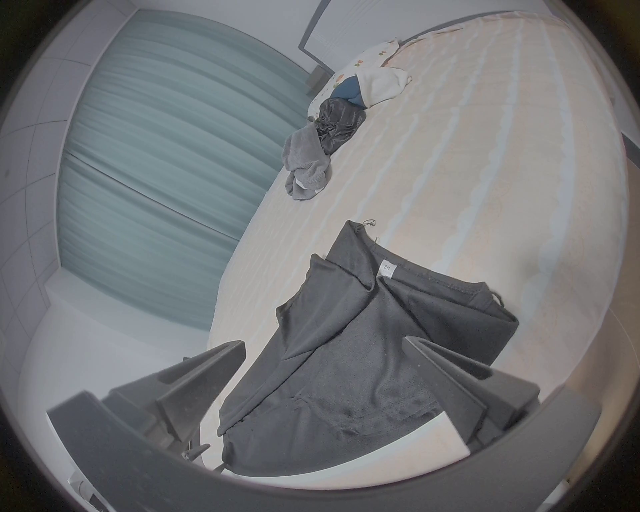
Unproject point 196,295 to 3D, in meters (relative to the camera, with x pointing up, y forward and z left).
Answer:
(-0.464, 1.763, 1.470)

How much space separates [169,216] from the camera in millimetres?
1293

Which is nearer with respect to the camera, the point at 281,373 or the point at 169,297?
the point at 281,373

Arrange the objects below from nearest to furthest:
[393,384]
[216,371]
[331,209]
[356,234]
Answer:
1. [216,371]
2. [393,384]
3. [356,234]
4. [331,209]

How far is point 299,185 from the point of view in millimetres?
453

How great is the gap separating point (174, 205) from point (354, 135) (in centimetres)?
168.7

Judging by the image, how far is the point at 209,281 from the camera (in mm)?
1744

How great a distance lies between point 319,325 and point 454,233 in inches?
6.94

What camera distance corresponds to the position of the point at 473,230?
0.12m

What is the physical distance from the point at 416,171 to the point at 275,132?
1.51 metres

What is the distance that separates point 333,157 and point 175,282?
6.950 feet

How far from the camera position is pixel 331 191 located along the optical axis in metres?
0.36

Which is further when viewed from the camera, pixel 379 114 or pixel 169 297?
pixel 169 297

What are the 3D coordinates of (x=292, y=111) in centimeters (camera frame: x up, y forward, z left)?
(125.5, 120.8, 23.7)

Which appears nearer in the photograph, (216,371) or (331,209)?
(216,371)

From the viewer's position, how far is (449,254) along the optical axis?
0.13m

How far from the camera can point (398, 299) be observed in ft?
0.48

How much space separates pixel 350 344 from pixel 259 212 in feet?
3.55

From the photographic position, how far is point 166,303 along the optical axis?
1.65 metres

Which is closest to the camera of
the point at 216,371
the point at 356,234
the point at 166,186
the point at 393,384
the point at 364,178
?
the point at 216,371

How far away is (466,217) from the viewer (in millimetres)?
123

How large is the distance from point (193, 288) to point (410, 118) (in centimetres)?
227.7

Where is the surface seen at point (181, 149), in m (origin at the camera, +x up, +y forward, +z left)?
(0.899, 1.051, 1.158)
